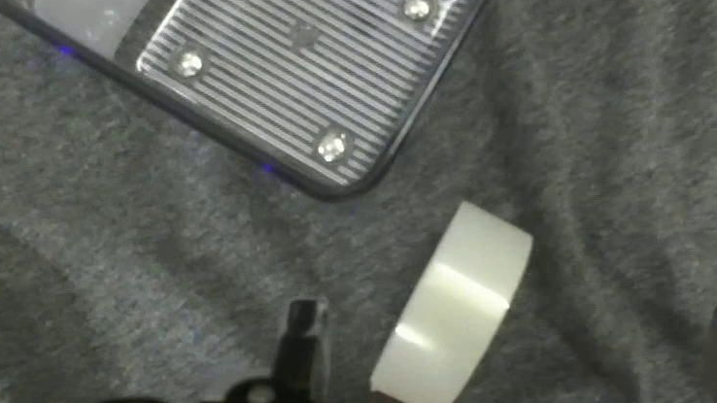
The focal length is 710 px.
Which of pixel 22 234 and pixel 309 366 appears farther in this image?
pixel 22 234

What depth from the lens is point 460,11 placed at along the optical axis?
217mm

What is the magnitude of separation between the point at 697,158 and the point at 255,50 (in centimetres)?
13.6

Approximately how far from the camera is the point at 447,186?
211mm

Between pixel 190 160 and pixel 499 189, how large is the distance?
0.09m

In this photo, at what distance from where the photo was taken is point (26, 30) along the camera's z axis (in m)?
0.22

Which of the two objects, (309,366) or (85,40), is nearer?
(309,366)

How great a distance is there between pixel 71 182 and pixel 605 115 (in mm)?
158

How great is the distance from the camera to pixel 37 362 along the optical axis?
7.51 inches

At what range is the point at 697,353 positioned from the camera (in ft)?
0.66

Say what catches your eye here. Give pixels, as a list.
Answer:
- clear container (304, 110)

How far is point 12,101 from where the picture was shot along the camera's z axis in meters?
0.21

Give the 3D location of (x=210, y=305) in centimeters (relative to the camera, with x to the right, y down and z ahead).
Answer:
(-4.2, 3.0, 20.2)

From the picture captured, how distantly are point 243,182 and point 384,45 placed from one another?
5.8 centimetres

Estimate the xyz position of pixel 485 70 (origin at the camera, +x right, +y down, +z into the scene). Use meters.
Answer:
(0.038, -0.039, 0.217)

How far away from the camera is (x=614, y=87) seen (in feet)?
0.71

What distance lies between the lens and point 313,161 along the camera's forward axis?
211mm
